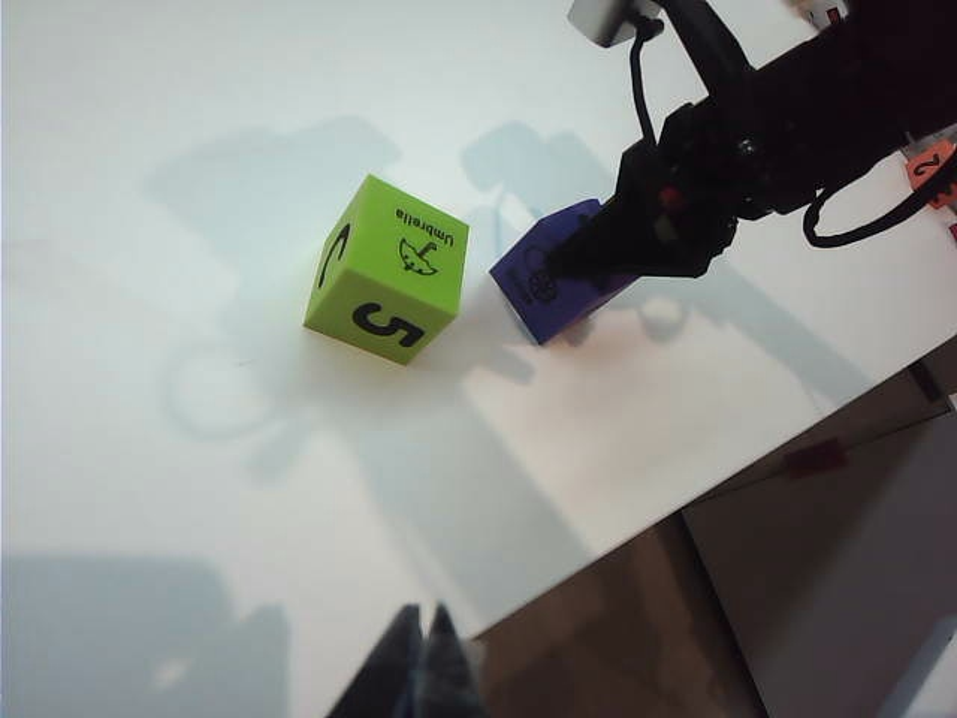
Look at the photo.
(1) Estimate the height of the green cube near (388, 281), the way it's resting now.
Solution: 5.6 cm
